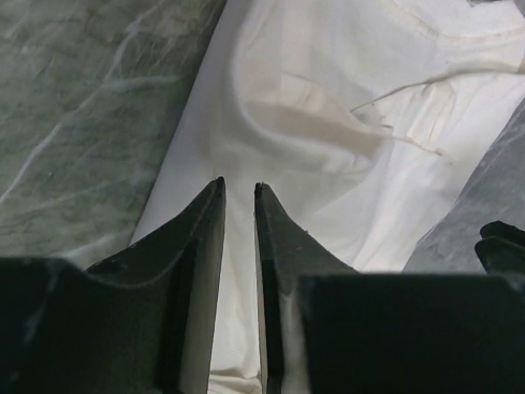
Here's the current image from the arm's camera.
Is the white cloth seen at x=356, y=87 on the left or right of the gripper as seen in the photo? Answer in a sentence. Measured against the claw, the white cloth lies right.
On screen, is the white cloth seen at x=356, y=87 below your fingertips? No.
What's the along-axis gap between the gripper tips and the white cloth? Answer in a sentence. Along the tool axis, the white cloth sits beyond the tool tip by 8.2 centimetres.
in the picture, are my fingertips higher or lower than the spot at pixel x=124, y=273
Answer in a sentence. The fingertips are higher in the picture.
